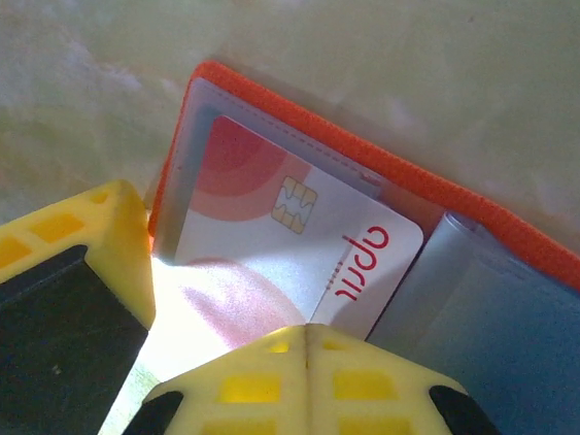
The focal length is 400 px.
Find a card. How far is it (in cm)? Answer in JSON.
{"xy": [329, 254], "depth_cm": 9.4}
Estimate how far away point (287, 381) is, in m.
0.067
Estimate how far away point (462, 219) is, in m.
0.077
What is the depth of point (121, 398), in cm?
15.6
